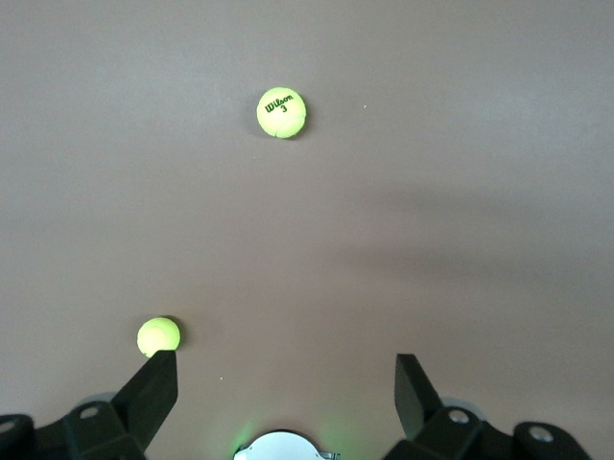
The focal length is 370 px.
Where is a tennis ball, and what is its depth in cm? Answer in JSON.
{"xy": [280, 112], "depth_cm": 50.8}
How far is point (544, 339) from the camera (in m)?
0.641
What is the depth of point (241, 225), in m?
0.610
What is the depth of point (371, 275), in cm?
62.3
